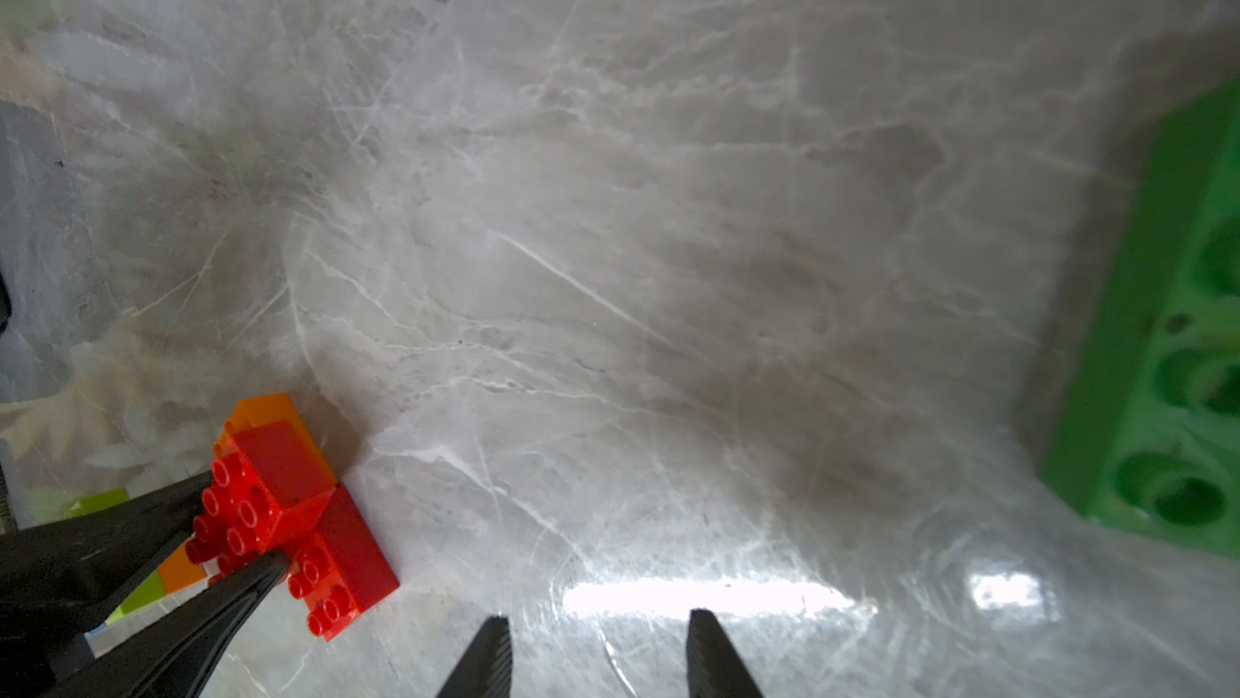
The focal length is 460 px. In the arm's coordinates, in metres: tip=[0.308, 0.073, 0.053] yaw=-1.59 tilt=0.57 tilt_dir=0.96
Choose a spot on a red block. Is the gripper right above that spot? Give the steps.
Red block: pixel (340, 578)
Going straight down, the gripper lands at: (659, 544)
Gap right in the image ≈ -0.122 m
Gap up in the image ≈ -0.034 m
Image right, in the arm's axes = (cos(yaw), sin(yaw)) = (cos(-1.59), sin(-1.59)) = (-0.019, -1.000)
Image up, in the arm's axes = (-sin(yaw), cos(yaw)) = (1.000, -0.019)
Move = gap right · image right + gap up · image up = -0.122 · (-0.019, -1.000) + (-0.034) · (1.000, -0.019) = (-0.032, 0.123) m
New position = tip + move = (0.308, 0.073) + (-0.032, 0.123) = (0.276, 0.196) m
Distance to move = √((-0.032)² + 0.123²) = 0.127 m
Lined up (within 0.02 m)? 0.127 ≥ 0.02, so no
